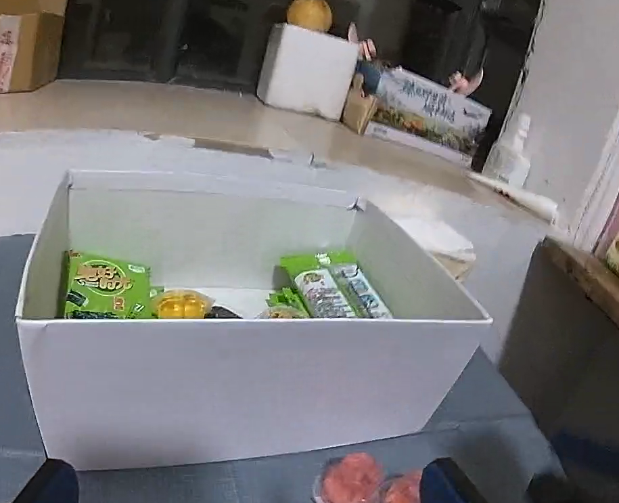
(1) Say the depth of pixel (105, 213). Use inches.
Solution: Close to 13.0 inches.
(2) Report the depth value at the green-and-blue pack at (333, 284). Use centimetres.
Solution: Estimated at 37.7 centimetres.
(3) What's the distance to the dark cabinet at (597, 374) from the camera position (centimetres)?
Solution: I'd estimate 78.7 centimetres.
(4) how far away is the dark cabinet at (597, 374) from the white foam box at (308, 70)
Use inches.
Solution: They're about 36.2 inches apart.
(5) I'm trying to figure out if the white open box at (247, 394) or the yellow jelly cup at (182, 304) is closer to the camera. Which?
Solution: The white open box, it seems.
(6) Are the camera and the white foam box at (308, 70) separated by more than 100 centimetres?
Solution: no
